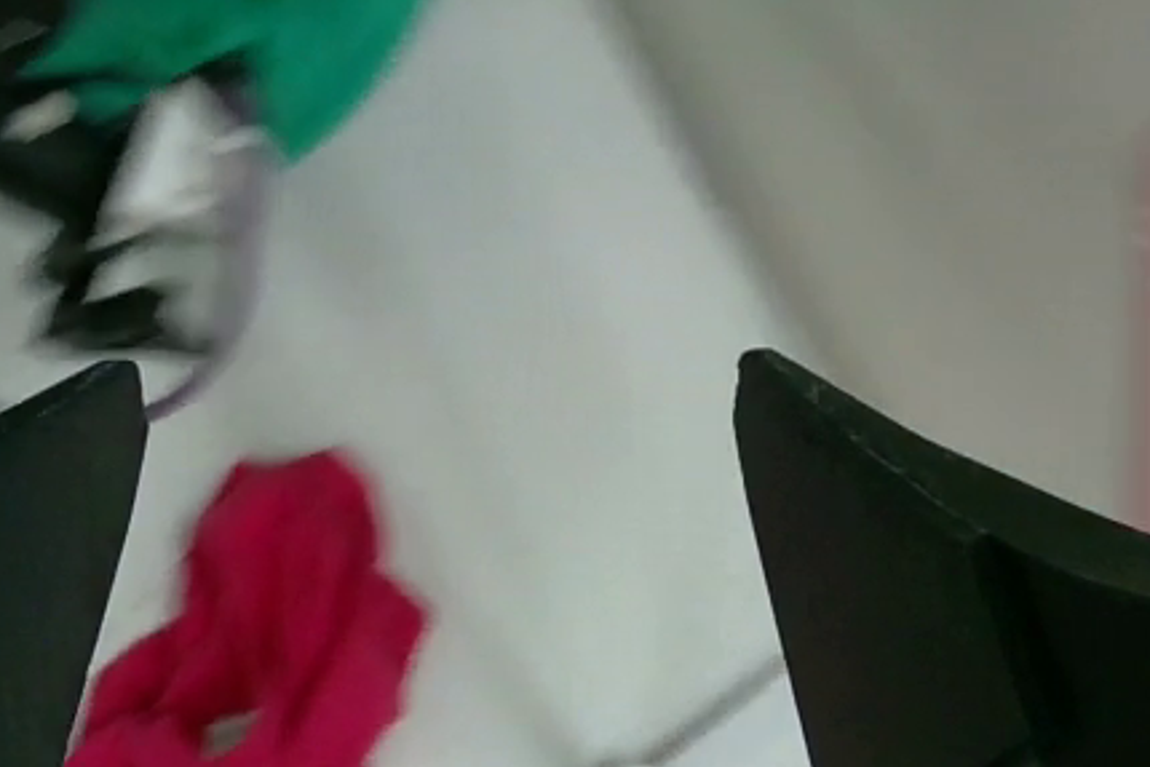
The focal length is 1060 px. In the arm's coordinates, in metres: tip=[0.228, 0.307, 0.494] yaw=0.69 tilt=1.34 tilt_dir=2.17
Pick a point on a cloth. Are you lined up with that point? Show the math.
Cloth: pixel (236, 725)
Where the gripper would land, going straight down: (140, 647)
Error right in the image ≈ 0.045 m
Error up in the image ≈ -0.038 m
Image right, in the arm's axes = (cos(yaw), sin(yaw)) = (cos(0.69), sin(0.69)) = (0.771, 0.637)
Image up, in the arm's axes = (-sin(yaw), cos(yaw)) = (-0.637, 0.771)
Move = error right × image right + error up × image up = 0.045 × (0.771, 0.637) + (-0.038) × (-0.637, 0.771) = (0.059, -0.001) m
New position = tip + move = (0.228, 0.307) + (0.059, -0.001) = (0.287, 0.306) m
Length of the move = √(0.059² + (-0.001)²) = 0.059 m
Lined up (within 0.02 m)? 0.059 ≥ 0.02, so no
